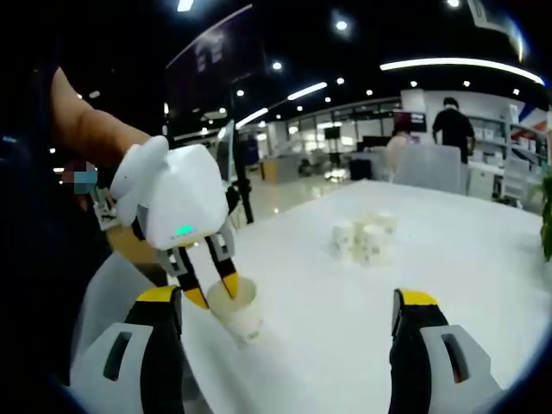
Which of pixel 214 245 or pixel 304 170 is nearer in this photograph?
pixel 214 245

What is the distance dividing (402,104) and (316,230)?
517.6 cm

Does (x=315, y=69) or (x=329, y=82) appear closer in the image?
(x=315, y=69)

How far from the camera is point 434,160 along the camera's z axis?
0.77 m

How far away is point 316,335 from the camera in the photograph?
8.99 inches

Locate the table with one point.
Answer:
(449, 260)

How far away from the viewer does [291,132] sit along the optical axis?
559.3cm

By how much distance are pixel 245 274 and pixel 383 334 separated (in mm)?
322

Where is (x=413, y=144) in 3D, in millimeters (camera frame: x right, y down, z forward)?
(783, -396, 857)

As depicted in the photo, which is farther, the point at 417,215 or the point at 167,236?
the point at 417,215

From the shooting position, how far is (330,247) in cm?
47.2

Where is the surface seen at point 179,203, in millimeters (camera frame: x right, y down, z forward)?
(-64, -3, 98)

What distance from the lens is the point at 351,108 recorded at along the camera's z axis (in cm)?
488.4

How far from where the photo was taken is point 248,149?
18.843ft

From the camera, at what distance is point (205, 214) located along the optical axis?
10.7 centimetres

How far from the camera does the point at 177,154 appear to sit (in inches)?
4.07

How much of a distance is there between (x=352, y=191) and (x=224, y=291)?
872 millimetres

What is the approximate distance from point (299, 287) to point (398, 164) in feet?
3.33
